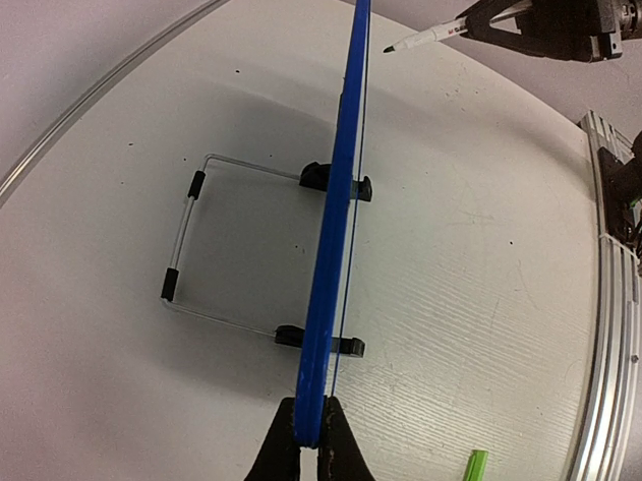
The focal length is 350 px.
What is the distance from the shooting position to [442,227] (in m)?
0.360

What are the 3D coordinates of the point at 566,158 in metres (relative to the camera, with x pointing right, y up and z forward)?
(0.410, 0.134, 0.468)

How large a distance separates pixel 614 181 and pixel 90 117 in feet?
2.621

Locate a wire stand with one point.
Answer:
(170,285)

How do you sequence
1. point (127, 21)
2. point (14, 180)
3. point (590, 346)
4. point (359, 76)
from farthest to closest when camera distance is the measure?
point (127, 21), point (590, 346), point (14, 180), point (359, 76)

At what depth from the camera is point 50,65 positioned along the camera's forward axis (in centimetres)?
30.3

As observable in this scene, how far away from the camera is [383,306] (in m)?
0.311

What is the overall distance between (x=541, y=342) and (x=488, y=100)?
379 mm

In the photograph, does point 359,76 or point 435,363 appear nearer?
point 359,76

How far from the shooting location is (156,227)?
307mm

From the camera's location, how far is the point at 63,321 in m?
0.252

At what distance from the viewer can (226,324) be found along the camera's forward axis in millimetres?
281

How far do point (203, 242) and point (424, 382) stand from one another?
0.240 meters

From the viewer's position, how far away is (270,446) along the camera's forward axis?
6.7cm

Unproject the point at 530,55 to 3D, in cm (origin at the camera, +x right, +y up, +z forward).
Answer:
(14.6, 12.7, 18.6)

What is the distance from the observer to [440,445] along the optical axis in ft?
0.858

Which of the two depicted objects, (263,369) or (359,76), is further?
(263,369)

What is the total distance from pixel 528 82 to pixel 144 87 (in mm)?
667
